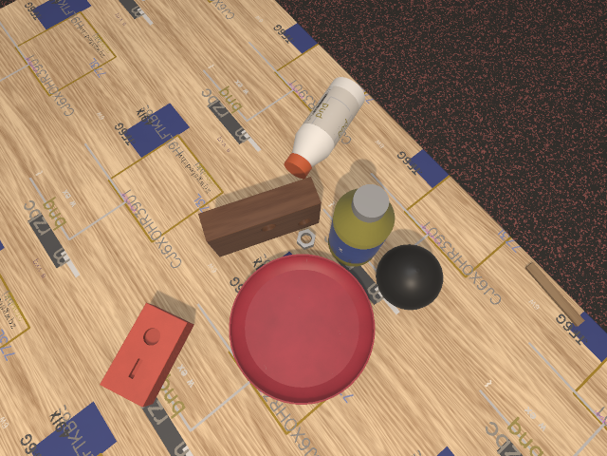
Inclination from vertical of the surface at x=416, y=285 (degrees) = 65
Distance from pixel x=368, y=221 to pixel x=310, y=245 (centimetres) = 11.6
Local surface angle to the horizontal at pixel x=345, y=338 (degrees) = 0
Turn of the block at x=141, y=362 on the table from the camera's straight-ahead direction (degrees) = 24
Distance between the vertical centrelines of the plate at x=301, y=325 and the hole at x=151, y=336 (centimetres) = 15.0
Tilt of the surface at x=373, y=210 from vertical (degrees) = 90
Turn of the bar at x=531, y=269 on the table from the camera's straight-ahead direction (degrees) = 34
